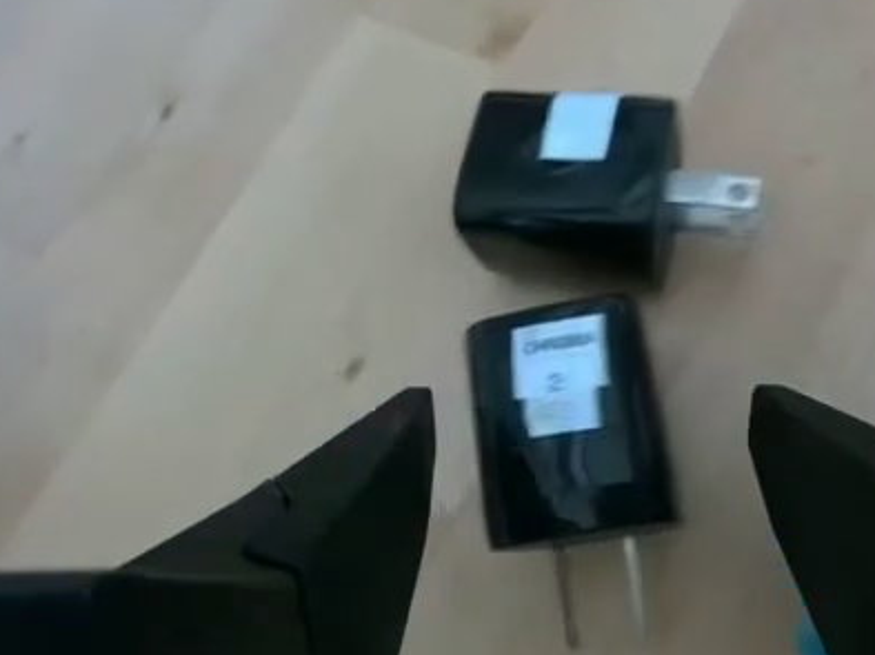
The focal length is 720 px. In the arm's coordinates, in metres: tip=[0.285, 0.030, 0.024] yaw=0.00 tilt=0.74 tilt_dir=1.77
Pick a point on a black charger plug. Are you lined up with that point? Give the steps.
Black charger plug: at (574, 462)
Where the gripper would land if lowered straight down: (592, 416)
Error right in the picture ≈ -0.003 m
Error up in the picture ≈ -0.007 m
Picture right, in the arm's axes = (cos(yaw), sin(yaw)) = (cos(0.00), sin(0.00)) = (1.000, 0.000)
Picture up, in the arm's axes = (-sin(yaw), cos(yaw)) = (0.000, 1.000)
Move = error right * picture right + error up * picture up = -0.003 * (1.000, 0.000) + (-0.007) * (0.000, 1.000) = (-0.003, -0.007) m
New position = tip + move = (0.285, 0.030) + (-0.003, -0.007) = (0.282, 0.023) m
Distance to move = sqrt((-0.003)^2 + (-0.007)^2) = 0.008 m
Lined up (within 0.02 m)? 0.008 < 0.02, so yes
